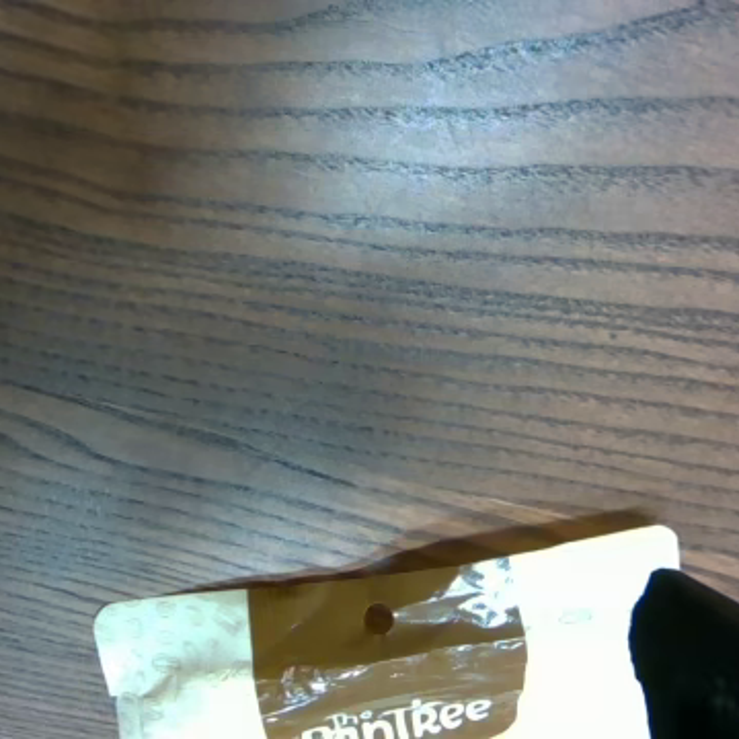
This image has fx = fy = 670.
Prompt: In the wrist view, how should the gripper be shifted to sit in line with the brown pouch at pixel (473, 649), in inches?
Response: 2.0 inches to the right, then 2.7 inches down

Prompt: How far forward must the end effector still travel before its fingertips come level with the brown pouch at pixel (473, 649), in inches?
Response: around 2.0 inches

